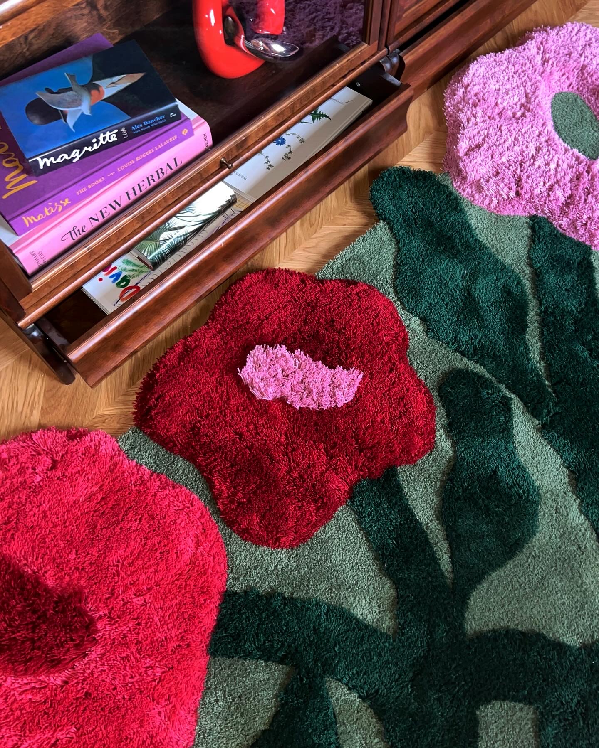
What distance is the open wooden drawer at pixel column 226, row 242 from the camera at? It's about 1.60 m away.
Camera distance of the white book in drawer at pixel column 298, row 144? Estimated at 1.68 m.
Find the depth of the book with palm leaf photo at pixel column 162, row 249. It's 1.57 m away.
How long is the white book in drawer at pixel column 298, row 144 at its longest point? Around 0.28 m, longest side.
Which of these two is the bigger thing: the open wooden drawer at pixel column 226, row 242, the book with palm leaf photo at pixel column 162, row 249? Looks like the open wooden drawer.
